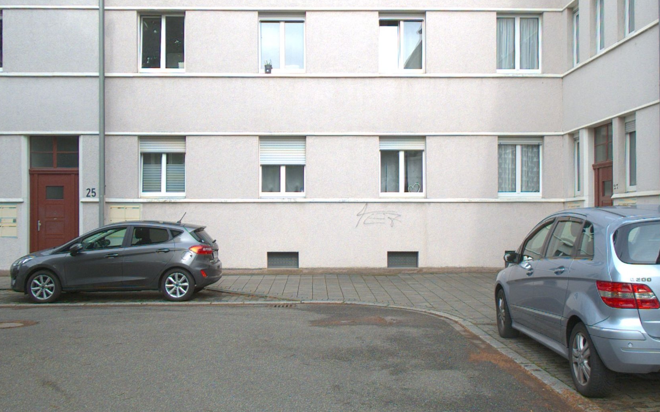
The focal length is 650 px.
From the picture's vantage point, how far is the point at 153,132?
1613 cm

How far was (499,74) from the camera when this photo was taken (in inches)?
655

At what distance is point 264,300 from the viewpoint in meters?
12.2

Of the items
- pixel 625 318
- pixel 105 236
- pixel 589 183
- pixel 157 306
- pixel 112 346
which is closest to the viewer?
pixel 625 318

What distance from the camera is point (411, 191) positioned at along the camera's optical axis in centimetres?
1695

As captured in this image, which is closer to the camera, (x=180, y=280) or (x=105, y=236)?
(x=180, y=280)

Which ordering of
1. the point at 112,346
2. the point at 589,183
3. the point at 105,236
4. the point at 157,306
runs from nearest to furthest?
the point at 112,346, the point at 157,306, the point at 105,236, the point at 589,183

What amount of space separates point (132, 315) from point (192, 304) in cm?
175

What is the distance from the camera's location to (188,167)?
16.1m

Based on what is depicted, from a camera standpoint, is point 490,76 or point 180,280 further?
point 490,76

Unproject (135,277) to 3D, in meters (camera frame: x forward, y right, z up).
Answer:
(12.05, -3.64, -1.28)

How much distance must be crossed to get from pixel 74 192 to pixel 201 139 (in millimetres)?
3439

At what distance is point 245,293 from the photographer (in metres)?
13.2

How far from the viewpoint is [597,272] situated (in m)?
5.61

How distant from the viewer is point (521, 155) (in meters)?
16.6

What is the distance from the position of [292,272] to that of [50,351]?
29.9 ft

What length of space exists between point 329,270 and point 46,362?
32.4ft

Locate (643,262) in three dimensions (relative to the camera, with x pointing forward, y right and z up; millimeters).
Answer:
(5219, 2521, -435)

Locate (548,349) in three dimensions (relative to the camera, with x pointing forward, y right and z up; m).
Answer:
(7.29, 2.46, -1.54)

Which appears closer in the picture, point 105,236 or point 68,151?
point 105,236

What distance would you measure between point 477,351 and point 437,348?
46 cm

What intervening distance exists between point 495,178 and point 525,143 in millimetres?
1203

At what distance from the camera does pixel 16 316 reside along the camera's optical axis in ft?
33.7
